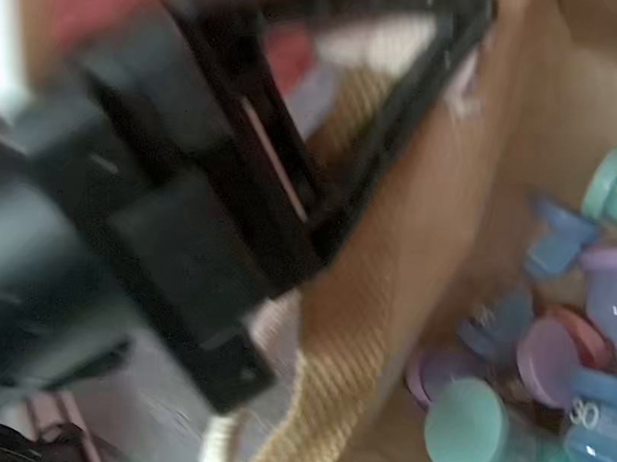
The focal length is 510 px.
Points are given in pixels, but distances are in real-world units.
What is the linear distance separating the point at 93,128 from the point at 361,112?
77 mm

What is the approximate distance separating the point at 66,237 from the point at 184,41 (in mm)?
44

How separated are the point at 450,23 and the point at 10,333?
4.69 inches

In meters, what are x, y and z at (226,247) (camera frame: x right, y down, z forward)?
(-0.013, 0.003, 0.086)

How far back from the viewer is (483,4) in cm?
12.8

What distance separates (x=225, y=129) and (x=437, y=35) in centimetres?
7.3

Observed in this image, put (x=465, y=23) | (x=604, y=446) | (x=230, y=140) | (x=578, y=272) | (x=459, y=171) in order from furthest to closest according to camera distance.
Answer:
1. (x=578, y=272)
2. (x=604, y=446)
3. (x=459, y=171)
4. (x=465, y=23)
5. (x=230, y=140)

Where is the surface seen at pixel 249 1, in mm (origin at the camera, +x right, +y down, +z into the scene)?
(-12, -42, 102)

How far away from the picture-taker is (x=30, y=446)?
37.4 cm

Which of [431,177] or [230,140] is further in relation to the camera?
[431,177]

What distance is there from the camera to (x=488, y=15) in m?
0.13

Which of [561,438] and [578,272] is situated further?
[578,272]

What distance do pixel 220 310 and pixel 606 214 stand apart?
28.9cm

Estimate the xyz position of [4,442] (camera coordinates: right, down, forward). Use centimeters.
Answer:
(-20.8, 13.6, 35.4)

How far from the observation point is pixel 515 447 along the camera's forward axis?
0.23m

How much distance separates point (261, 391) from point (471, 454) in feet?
0.53

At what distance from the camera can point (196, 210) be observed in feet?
0.27

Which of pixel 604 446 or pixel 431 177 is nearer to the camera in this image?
pixel 431 177

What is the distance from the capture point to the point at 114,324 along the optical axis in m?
0.11

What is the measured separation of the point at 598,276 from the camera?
30.5cm

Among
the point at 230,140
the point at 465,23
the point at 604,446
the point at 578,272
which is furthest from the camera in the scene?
the point at 578,272

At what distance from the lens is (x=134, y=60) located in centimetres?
7.6

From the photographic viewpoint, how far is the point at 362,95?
0.439 ft
